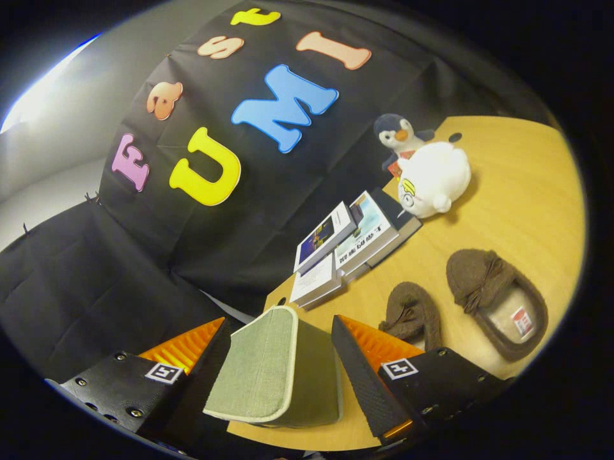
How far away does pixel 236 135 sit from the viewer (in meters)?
0.633

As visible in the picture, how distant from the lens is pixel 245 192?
733mm

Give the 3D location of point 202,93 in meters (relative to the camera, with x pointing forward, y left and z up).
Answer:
(0.535, 0.372, 0.609)

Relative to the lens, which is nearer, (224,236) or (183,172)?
(183,172)

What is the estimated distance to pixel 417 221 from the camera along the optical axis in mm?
411

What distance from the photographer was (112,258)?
0.599m

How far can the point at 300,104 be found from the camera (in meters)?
0.588

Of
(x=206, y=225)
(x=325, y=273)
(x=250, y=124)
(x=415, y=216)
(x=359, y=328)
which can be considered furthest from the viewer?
(x=206, y=225)

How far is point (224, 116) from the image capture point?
594 millimetres

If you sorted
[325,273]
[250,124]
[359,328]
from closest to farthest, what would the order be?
[359,328], [325,273], [250,124]

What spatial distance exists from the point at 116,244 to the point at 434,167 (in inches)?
47.51

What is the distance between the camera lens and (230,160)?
2.211ft

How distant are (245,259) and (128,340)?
0.679 m

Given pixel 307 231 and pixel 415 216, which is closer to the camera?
pixel 415 216

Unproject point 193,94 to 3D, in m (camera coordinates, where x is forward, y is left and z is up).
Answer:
(0.532, 0.414, 0.615)

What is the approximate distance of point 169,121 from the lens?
22.64 inches

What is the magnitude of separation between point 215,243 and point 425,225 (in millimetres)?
776

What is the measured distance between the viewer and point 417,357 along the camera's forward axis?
0.223ft

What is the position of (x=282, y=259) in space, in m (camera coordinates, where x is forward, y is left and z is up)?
(0.857, 0.102, -0.140)

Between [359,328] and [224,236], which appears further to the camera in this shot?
[224,236]

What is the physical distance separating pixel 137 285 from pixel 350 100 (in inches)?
47.84

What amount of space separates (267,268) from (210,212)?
1.203 feet

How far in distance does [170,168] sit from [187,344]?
0.837 m
